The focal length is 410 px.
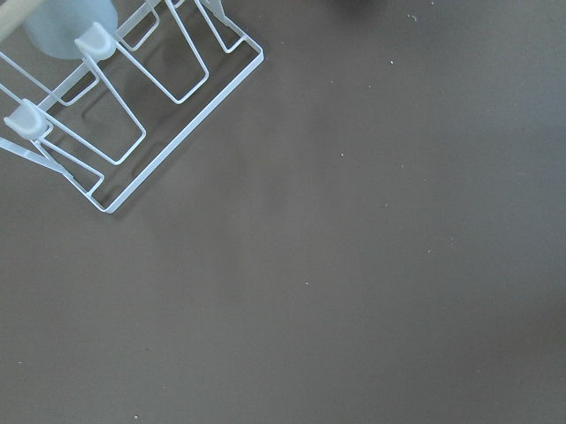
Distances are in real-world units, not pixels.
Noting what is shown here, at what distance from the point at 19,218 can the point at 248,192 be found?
23.1 cm

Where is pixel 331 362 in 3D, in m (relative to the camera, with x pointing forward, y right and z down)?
(0.383, 0.044, 0.138)

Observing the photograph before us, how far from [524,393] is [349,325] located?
17.0cm

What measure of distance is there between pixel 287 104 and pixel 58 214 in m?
0.25

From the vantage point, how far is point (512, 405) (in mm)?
373

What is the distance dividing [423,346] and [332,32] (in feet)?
1.07

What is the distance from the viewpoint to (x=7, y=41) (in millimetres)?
434

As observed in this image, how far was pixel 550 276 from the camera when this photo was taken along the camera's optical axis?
0.39 metres

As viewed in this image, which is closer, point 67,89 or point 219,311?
point 219,311

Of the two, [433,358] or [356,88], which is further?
[356,88]

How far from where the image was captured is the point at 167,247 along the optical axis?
40.2cm

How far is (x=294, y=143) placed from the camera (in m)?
0.41

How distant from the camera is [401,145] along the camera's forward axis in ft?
1.34

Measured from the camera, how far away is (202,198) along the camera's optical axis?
40.7 centimetres

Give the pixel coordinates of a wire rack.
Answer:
[133, 114]

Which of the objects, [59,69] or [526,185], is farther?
[59,69]

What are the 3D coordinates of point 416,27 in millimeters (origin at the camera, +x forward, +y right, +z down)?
(425, 138, -193)

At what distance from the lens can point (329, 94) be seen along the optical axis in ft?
1.37
